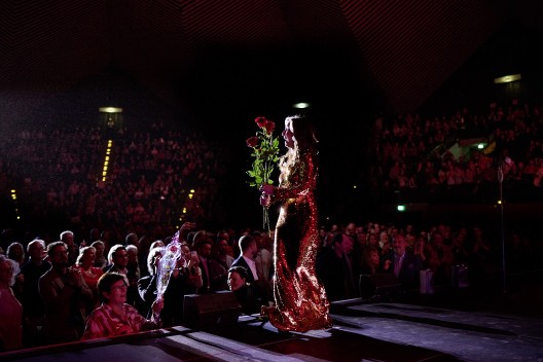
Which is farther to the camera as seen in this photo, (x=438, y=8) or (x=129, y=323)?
(x=438, y=8)

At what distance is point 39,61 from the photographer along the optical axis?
15.1m

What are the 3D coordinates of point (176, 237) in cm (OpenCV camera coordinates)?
(-86, 51, 445)

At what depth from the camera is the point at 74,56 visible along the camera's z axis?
53.5ft

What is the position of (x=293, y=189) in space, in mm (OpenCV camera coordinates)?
(195, 77, 4294)

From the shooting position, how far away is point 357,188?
14.6m

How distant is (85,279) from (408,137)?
477 inches

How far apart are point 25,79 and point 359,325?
1467cm

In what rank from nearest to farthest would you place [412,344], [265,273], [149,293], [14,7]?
[412,344]
[149,293]
[265,273]
[14,7]

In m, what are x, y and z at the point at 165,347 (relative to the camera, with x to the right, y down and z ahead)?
(-0.84, 1.30, 3.86)

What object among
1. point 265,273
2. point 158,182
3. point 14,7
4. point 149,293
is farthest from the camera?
point 158,182

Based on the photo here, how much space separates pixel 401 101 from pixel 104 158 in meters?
9.95

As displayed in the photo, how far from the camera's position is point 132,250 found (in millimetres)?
6052

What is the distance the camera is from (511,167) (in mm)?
12433

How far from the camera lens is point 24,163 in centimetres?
1485

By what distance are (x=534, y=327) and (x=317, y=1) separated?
994 cm

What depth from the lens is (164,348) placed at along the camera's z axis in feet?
12.6

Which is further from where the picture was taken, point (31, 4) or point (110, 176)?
point (110, 176)

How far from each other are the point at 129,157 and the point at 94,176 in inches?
64.2

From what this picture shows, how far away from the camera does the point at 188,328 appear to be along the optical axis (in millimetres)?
4457

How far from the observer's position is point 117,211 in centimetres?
1353

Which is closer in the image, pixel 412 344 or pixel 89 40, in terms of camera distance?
pixel 412 344

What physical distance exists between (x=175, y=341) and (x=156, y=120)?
15.8 metres
